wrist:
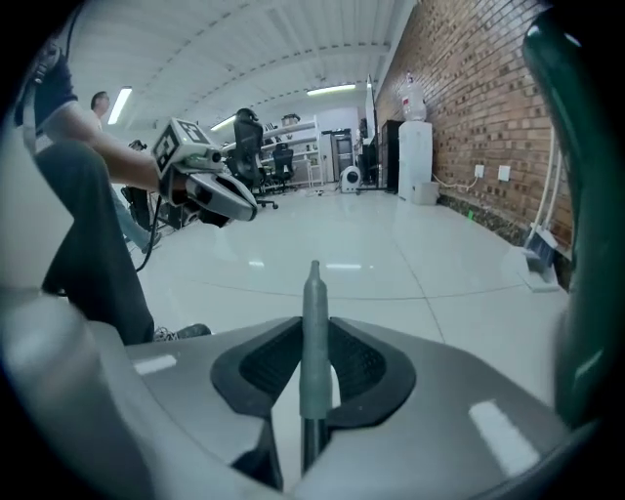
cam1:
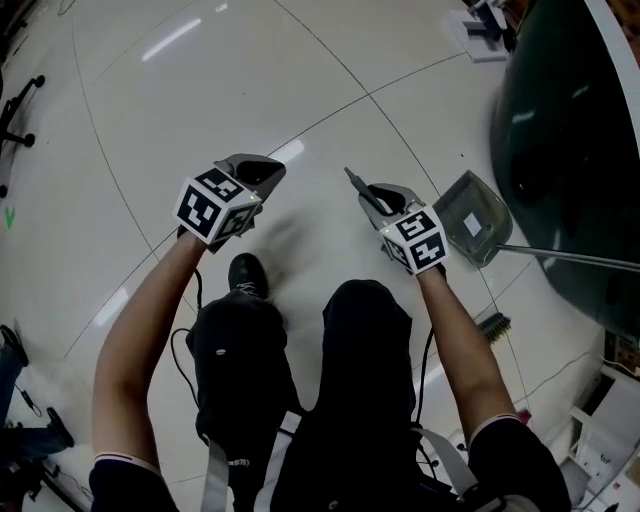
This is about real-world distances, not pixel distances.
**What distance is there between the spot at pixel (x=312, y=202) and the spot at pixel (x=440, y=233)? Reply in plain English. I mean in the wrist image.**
Looks like 1.382 metres.

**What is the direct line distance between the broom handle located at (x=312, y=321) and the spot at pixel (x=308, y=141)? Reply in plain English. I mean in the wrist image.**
Somewhere around 4.730 metres.

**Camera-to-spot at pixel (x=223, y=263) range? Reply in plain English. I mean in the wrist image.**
Roughly 0.656 metres from the viewpoint.

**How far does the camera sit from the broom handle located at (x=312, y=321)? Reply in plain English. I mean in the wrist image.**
Somewhere near 0.107 metres.

